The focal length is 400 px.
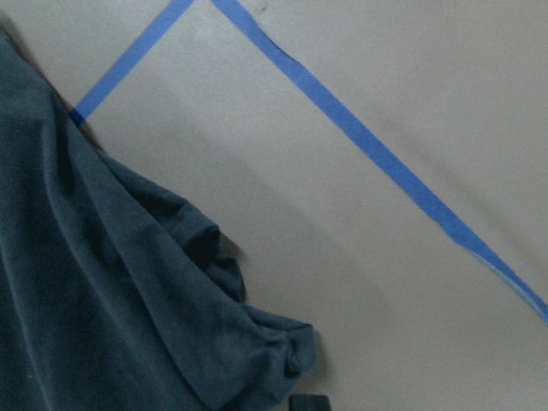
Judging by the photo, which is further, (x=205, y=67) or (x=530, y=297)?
(x=205, y=67)

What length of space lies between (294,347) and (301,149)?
0.099 meters

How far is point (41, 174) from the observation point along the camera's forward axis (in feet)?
0.669

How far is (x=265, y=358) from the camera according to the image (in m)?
0.184

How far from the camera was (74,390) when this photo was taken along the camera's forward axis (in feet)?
0.633

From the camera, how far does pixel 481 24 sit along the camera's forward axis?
0.644 feet

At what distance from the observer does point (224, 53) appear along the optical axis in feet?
0.707

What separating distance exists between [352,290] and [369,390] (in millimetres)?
50

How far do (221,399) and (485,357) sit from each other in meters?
0.128

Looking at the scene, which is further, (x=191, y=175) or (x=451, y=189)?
(x=191, y=175)

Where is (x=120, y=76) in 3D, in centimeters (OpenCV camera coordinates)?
(-8.8, -7.2, 22.4)

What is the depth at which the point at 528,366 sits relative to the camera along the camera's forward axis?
187 millimetres

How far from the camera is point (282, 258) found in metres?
0.206

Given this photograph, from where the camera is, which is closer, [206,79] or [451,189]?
[451,189]

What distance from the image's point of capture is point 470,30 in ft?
0.646

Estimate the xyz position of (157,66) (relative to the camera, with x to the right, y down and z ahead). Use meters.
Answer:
(-0.066, -0.077, 0.221)

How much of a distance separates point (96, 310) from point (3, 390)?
6.8cm

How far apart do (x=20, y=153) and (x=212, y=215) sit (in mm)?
103

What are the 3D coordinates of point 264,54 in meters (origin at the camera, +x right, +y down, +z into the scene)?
(-0.006, -0.080, 0.212)

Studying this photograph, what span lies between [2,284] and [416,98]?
0.233m

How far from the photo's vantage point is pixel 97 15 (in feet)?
0.748
